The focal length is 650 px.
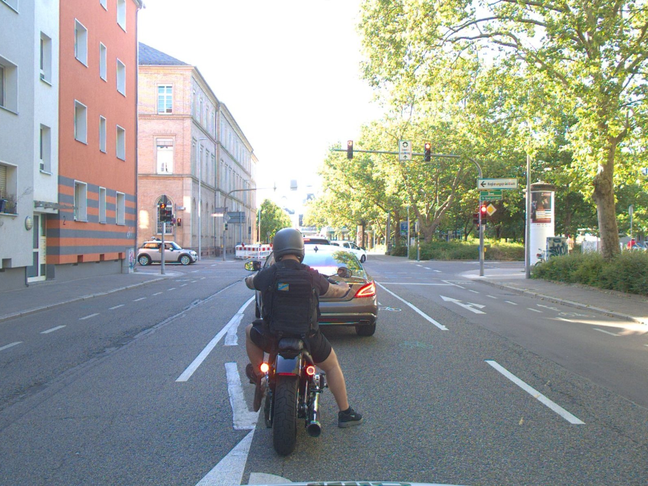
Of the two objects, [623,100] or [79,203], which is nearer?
[623,100]

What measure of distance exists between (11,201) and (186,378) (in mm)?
13506

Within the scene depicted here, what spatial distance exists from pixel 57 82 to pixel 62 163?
255 centimetres

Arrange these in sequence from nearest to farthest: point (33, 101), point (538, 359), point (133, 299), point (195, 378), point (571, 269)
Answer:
point (195, 378), point (538, 359), point (133, 299), point (33, 101), point (571, 269)

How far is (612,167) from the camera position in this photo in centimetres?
2094

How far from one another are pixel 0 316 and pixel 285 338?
1042 centimetres

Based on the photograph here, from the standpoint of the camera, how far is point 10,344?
991 cm

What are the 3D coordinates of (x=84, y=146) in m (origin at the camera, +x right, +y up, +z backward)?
(-8.83, 3.40, -24.14)

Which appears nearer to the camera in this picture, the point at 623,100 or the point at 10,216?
the point at 10,216

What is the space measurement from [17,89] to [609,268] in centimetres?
1813

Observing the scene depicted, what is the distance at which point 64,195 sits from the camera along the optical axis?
2216 centimetres

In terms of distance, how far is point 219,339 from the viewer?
10.2 metres

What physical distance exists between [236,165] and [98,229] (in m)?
49.6

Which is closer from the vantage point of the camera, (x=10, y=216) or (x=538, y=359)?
(x=538, y=359)

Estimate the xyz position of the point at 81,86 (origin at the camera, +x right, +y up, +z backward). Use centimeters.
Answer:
(-882, 543, -2374)

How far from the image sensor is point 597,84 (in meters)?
18.5

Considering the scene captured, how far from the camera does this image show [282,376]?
14.6 ft

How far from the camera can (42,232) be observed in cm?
2146

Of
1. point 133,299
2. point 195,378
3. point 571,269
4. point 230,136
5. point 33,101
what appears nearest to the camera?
point 195,378

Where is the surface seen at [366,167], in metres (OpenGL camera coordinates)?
(4.60, 7.71, -70.16)

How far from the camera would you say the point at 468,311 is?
48.2 feet

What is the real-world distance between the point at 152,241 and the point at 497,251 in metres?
27.1

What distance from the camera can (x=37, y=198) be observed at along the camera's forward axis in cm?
2014
